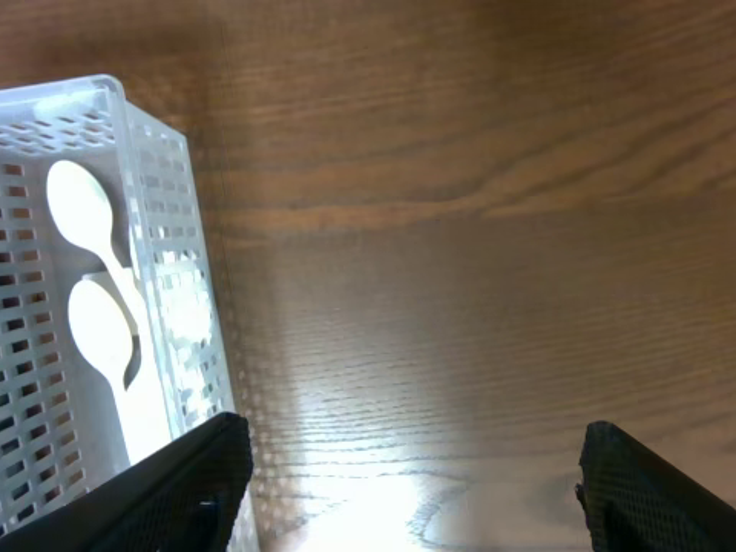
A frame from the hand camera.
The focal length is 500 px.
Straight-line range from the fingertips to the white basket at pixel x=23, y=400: 30.9 cm.
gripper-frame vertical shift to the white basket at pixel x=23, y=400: Down: 12.0 cm.
